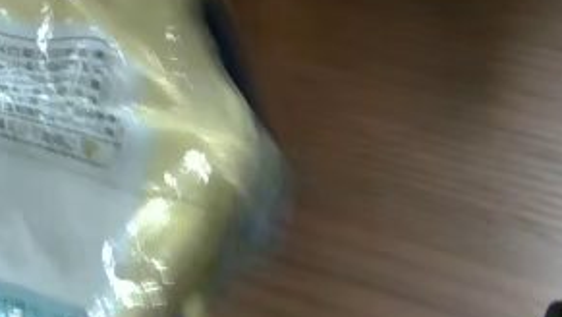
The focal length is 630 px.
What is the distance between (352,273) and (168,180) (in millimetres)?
62

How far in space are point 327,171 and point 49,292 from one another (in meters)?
0.060

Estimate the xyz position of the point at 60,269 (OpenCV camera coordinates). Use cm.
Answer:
(-4.1, 2.0, 11.5)

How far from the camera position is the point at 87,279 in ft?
0.371

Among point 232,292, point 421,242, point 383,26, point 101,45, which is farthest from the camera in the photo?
point 232,292

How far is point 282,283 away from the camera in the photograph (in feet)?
0.513

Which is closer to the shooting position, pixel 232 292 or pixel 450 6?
pixel 450 6

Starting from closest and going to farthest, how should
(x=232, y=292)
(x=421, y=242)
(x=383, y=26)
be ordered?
(x=383, y=26) → (x=421, y=242) → (x=232, y=292)

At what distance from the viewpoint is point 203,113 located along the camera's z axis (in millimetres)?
96

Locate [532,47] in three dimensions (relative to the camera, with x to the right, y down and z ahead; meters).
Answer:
(0.042, -0.019, 0.107)

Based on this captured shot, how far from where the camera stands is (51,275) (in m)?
0.116

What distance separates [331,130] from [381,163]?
0.48 inches

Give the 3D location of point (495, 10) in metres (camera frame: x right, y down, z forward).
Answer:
(0.035, -0.025, 0.104)

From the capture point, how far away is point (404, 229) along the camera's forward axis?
0.136 metres

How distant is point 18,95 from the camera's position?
101 mm

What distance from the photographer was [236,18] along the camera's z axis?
117 millimetres

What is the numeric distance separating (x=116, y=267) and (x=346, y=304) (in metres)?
0.065

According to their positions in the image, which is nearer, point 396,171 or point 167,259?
point 167,259

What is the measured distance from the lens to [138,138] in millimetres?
100

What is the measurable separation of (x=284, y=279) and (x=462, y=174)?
0.172ft

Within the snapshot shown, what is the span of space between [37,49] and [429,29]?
0.215 ft

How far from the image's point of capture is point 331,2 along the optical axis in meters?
0.110

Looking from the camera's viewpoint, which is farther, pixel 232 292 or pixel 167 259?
pixel 232 292
